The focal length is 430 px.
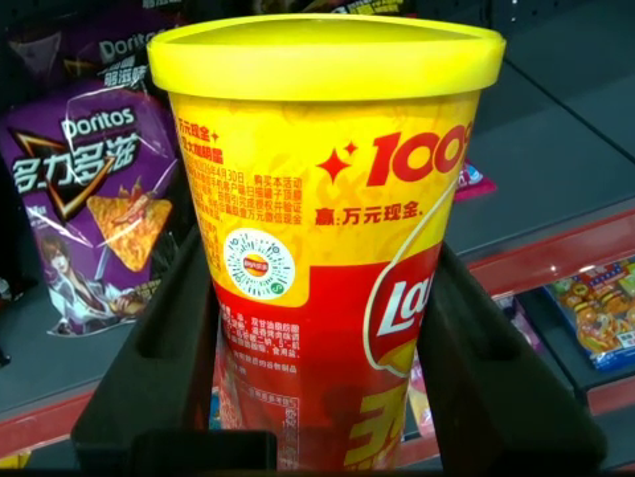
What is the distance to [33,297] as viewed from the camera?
1.581ft

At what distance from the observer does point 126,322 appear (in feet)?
1.308

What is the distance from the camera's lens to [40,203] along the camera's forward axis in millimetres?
370

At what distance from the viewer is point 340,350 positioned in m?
0.087

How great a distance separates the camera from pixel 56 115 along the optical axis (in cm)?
37.2

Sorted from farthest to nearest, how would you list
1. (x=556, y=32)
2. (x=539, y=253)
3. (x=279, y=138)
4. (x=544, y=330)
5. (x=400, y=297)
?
1. (x=544, y=330)
2. (x=556, y=32)
3. (x=539, y=253)
4. (x=400, y=297)
5. (x=279, y=138)

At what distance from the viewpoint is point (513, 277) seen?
0.354m

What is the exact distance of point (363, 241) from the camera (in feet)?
0.250

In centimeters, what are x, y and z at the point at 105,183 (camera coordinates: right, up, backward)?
(-18.8, 4.9, -37.3)

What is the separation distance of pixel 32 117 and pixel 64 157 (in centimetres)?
4.8

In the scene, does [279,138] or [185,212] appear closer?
[279,138]

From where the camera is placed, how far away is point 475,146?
43.1 cm

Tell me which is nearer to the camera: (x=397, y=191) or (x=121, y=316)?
(x=397, y=191)

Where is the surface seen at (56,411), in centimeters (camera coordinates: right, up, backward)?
(-24.8, -16.4, -39.1)

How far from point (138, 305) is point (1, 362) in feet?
0.633

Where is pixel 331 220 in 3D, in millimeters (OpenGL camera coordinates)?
(2, 3, -73)

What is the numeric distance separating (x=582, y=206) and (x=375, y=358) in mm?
331

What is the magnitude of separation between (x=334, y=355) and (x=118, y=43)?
42.7 centimetres

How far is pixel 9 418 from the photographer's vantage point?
393mm

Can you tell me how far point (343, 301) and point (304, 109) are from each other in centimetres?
3.6

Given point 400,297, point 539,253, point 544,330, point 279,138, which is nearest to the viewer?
point 279,138

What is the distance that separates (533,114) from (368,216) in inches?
17.01
